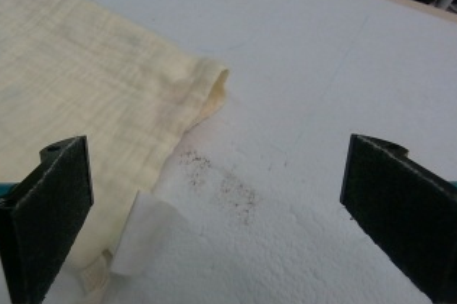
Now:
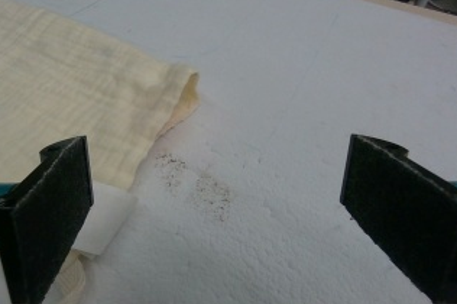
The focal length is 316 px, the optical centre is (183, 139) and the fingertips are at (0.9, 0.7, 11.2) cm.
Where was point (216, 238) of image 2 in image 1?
[240, 241]
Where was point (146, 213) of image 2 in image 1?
[170, 212]
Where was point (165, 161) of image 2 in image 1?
[190, 158]
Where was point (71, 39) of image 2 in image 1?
[96, 25]
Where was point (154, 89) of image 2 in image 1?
[182, 83]
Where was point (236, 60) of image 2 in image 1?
[264, 57]
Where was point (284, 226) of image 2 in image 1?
[309, 234]
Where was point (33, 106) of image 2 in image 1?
[57, 92]
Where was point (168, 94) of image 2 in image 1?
[197, 90]
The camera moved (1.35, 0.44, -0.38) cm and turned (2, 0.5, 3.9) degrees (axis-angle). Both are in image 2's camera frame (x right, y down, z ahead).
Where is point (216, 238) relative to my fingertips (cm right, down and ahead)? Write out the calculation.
Same point in image 1: (240, 241)
Lens distortion: small
Corrected for the turn = (240, 241) rotated by (-2, -0.5, -3.9) degrees = (245, 249)
Shift in x = 245 - 216 = 29 px
Pixels from centre = 245 - 183 = 62 px
Depth = (focal length * move right - pixels from centre * move ahead) / shift = (316 * 1.35 - 62 * (-0.38)) / 29 = (426.6 - (-23.56)) / 29 = 450.16 / 29 = 15.5 cm
Right of the camera = (x - centre x) * depth / focal length = (216 - 183) * 15.5 / 316 = 1.6 cm
Down from the camera = (y - centre y) * depth / focal length = (238 - 139) * 15.5 / 316 = 4.9 cm
Offset = (right, down, depth) - fingertips = (1.6, 4.9, 15.5) - (0.9, 0.7, 11.2) = (0.7, 4.2, 4.3) cm
Between the fingers? no
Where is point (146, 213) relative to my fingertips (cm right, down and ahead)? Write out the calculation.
Same point in image 1: (170, 212)
Lens distortion: small
Corrected for the turn = (170, 212) rotated by (-2, -0.5, -3.9) degrees = (173, 225)
Shift in x = 173 - 146 = 27 px
Pixels from centre = 173 - 183 = -10 px
Depth = (focal length * move right - pixels from centre * move ahead) / shift = (316 * 1.35 - (-10) * (-0.38)) / 27 = (426.6 - 3.8) / 27 = 422.8 / 27 = 15.7 cm
Right of the camera = (x - centre x) * depth / focal length = (146 - 183) * 15.7 / 316 = -1.8 cm
Down from the camera = (y - centre y) * depth / focal length = (213 - 139) * 15.7 / 316 = 3.7 cm
Offset = (right, down, depth) - fingertips = (-1.8, 3.7, 15.7) - (0.9, 0.7, 11.2) = (-2.7, 3.0, 4.5) cm
Between the fingers? no
